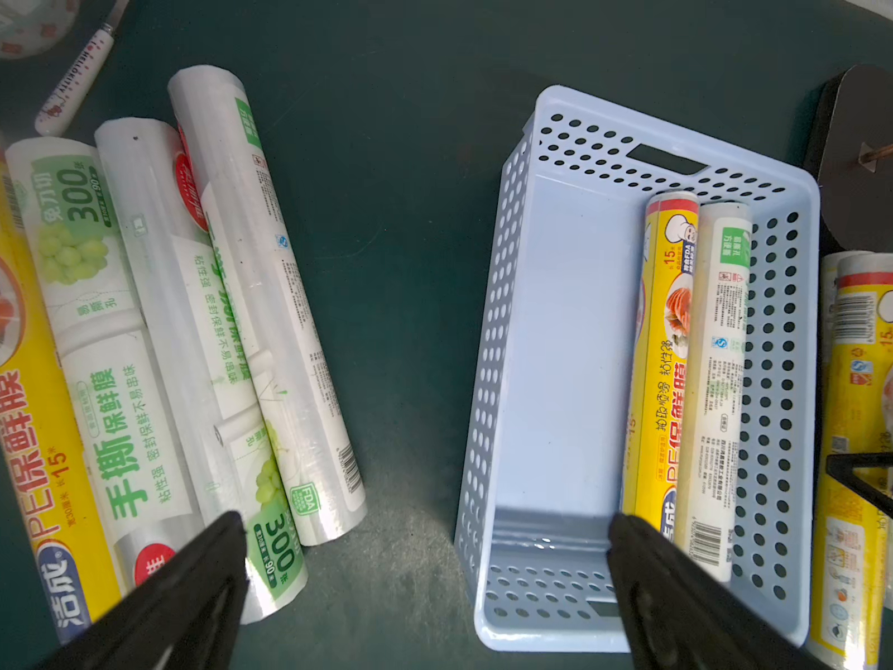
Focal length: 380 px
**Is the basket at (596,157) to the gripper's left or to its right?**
Right.

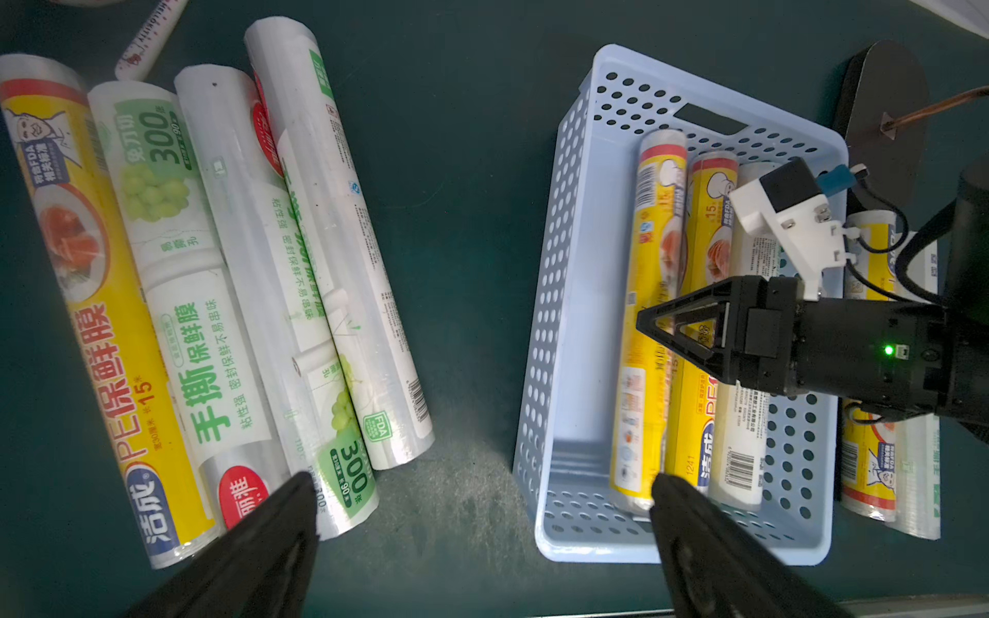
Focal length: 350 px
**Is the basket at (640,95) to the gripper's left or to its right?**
Right.

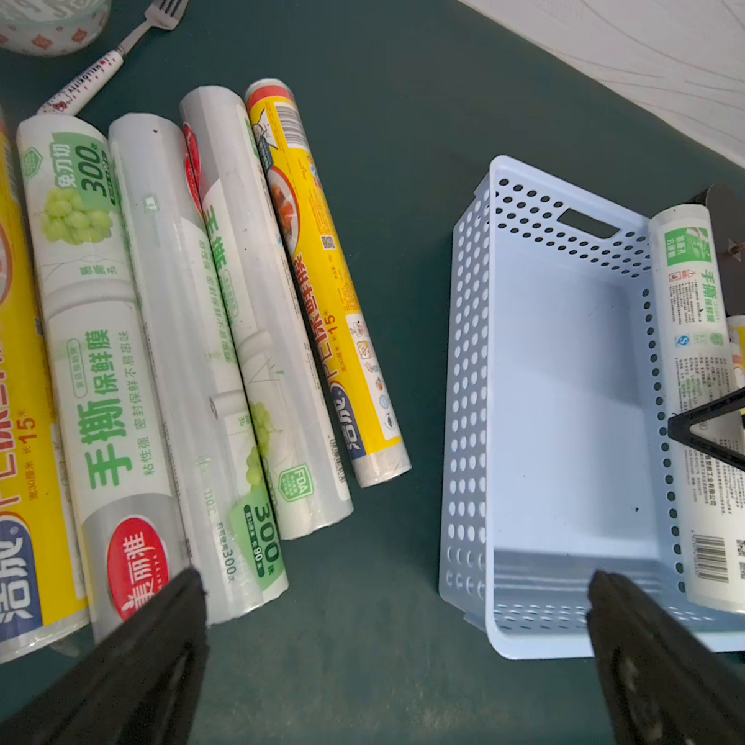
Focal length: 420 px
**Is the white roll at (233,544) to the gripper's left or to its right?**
Left.

